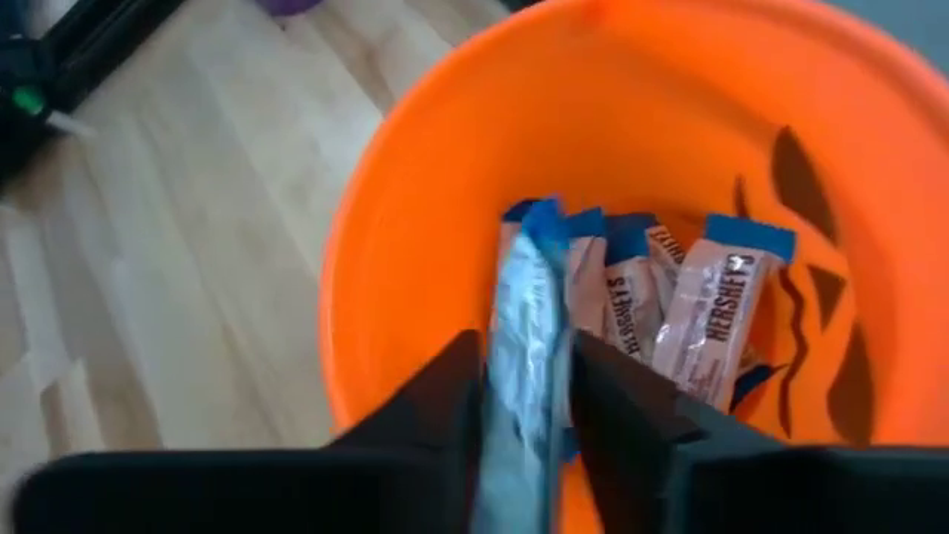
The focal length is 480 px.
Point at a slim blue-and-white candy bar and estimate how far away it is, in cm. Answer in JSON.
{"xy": [743, 246], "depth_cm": 16.3}
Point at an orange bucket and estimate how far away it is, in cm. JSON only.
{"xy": [676, 109], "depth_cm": 14.8}
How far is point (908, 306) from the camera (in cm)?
10.7
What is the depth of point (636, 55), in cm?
13.4
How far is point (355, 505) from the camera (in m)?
0.04
